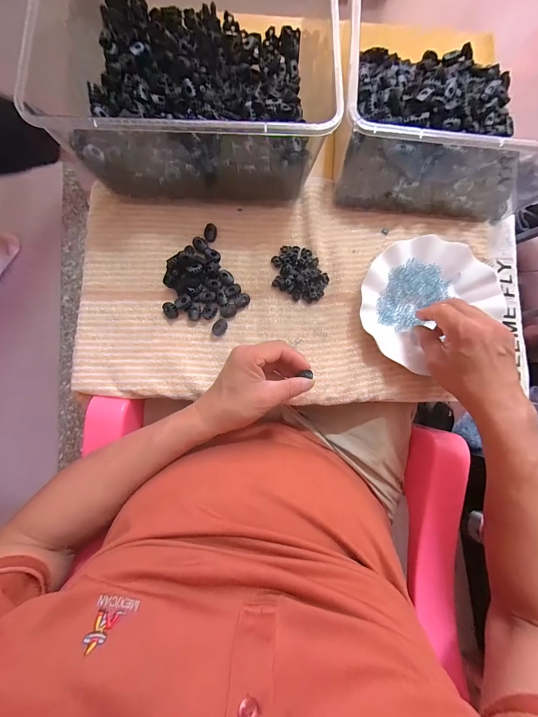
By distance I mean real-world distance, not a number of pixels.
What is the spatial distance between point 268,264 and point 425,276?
8.52 inches

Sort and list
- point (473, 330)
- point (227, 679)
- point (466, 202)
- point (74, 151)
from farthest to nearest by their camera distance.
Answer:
1. point (466, 202)
2. point (74, 151)
3. point (473, 330)
4. point (227, 679)

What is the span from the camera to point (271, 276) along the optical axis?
0.40 meters

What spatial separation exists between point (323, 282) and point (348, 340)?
0.281 feet

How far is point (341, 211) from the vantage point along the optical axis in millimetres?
420

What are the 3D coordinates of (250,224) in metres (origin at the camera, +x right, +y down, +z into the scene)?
(-0.026, -0.190, 0.414)

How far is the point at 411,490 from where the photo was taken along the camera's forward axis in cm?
41.7

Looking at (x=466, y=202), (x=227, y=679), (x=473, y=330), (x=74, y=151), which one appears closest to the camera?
(x=227, y=679)

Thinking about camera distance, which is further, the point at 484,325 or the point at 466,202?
the point at 466,202

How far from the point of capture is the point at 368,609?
0.21 meters

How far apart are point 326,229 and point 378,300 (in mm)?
125

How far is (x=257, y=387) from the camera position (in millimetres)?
303

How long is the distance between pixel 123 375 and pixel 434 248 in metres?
0.44

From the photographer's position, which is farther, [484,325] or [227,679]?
[484,325]

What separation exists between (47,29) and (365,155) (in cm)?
123.2

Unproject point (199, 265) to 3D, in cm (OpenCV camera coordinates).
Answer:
(-9.2, -12.3, 38.6)

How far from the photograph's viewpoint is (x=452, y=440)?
38.9 centimetres

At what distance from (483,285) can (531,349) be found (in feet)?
2.29

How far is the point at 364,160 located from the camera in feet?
1.22

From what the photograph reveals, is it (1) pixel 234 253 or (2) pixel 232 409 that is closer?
(2) pixel 232 409

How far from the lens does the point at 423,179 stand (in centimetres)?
38.6

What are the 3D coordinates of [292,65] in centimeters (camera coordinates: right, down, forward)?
(3.3, -42.3, 42.2)

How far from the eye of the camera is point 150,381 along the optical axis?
37.4 centimetres
